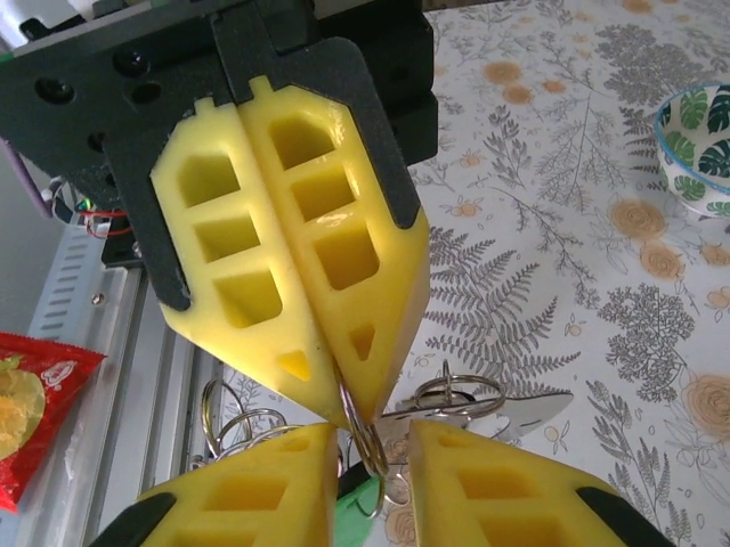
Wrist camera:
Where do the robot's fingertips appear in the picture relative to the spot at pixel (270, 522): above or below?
above

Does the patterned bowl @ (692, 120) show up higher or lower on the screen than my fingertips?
higher

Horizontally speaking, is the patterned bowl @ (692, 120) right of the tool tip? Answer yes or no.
yes

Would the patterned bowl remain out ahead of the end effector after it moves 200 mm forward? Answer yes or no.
yes

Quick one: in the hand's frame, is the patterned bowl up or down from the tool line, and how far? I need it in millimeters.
34 mm up

